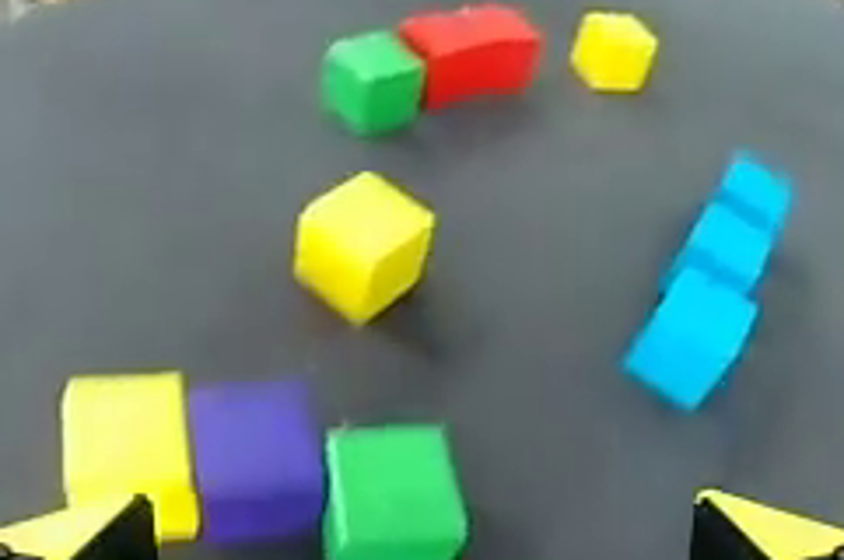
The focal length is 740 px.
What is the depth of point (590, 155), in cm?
33.8
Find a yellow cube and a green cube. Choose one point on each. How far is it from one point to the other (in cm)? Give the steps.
Yellow cube: pixel (362, 236), depth ≈ 22.3 cm
Green cube: pixel (393, 481), depth ≈ 16.7 cm
Difference across the image ≈ 5.9 cm
Depth difference = 22.3 - 16.7 = 5.6 cm
Total distance = sqrt(difference across the image^2 + depth difference^2) = sqrt(5.9^2 + 5.6^2) = 8.1 cm
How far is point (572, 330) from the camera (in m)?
0.26
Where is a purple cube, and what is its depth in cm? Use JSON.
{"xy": [260, 460], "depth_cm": 16.2}
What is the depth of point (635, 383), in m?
0.24
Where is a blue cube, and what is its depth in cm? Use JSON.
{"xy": [695, 337], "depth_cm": 22.8}
